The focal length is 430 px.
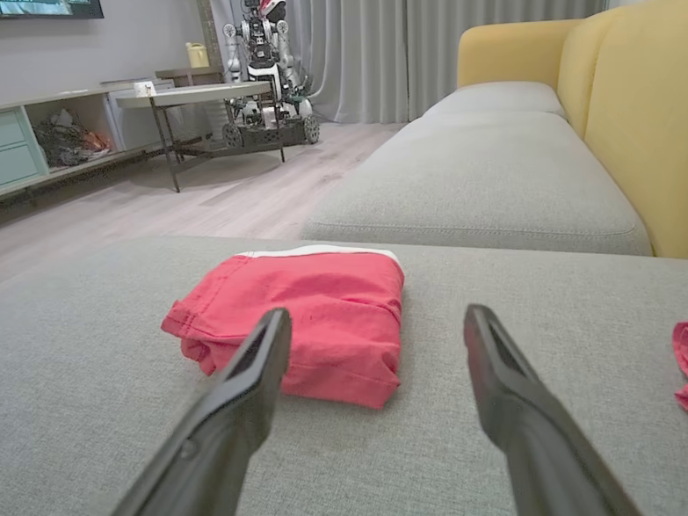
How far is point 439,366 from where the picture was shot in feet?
0.988

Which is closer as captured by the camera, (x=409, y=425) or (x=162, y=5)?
(x=409, y=425)

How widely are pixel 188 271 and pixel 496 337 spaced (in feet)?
1.469

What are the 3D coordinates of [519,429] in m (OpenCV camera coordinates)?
(0.032, 0.031, 0.079)

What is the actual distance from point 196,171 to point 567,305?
2.645 meters

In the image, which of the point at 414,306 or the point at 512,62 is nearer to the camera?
the point at 414,306

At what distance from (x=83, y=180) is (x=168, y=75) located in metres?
0.869

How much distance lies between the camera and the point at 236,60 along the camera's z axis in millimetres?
2988

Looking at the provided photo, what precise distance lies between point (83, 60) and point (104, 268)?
272.2 centimetres

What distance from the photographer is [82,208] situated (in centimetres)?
219.4

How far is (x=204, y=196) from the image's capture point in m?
2.171

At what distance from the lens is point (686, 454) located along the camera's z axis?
22.0cm

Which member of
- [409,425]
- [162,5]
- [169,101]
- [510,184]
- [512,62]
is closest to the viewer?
[409,425]

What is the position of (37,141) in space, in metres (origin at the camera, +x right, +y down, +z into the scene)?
(-1.584, -0.601, 2.330)

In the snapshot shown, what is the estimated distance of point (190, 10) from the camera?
134.85 inches

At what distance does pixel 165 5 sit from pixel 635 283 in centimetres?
371.5

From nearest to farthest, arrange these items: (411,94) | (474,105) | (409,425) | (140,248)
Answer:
(409,425), (140,248), (474,105), (411,94)

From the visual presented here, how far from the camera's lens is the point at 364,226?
0.709m

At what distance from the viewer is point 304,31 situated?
3.935m

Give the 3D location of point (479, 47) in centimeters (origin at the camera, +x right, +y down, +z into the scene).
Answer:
(83.1, -128.1, 260.2)

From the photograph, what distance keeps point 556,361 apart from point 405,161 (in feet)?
2.298

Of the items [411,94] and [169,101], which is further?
[411,94]

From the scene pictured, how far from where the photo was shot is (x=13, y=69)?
7.548 feet
